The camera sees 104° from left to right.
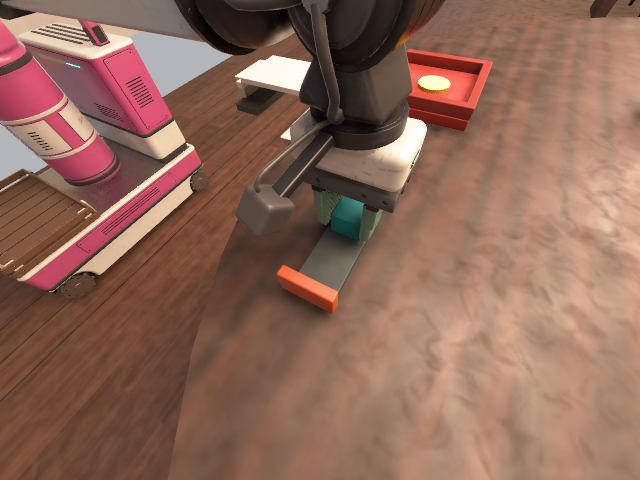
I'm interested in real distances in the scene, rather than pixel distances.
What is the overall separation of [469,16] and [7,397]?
465.7 centimetres

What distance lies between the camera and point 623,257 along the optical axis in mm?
272

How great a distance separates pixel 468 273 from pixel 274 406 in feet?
0.755

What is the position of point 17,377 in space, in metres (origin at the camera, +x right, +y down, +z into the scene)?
(-1.123, 0.511, 0.931)

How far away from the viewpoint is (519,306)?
247mm

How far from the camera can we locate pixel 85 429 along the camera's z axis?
0.833 m

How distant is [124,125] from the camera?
1.080 m

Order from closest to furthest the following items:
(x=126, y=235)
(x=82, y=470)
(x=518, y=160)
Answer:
1. (x=518, y=160)
2. (x=82, y=470)
3. (x=126, y=235)

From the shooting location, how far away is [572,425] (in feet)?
0.636

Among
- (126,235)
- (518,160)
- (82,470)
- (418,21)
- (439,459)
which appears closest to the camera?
(418,21)

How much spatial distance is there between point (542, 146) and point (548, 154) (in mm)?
19

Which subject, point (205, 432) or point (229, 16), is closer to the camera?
point (229, 16)

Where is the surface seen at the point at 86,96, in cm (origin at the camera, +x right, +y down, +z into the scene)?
(-97.9, -60.2, 105.2)

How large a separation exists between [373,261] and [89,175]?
1350 millimetres

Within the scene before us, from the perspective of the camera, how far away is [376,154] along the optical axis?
0.559 feet

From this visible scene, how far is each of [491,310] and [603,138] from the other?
14.80 inches

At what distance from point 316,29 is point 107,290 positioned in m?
1.417

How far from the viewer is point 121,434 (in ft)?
2.695

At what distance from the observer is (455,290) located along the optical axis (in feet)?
0.849

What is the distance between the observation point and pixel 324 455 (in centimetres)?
19.0

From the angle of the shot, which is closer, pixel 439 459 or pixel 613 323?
pixel 439 459

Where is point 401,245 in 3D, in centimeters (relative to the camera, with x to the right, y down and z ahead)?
(9.5, 0.6, 29.2)

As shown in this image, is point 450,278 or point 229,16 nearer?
point 229,16
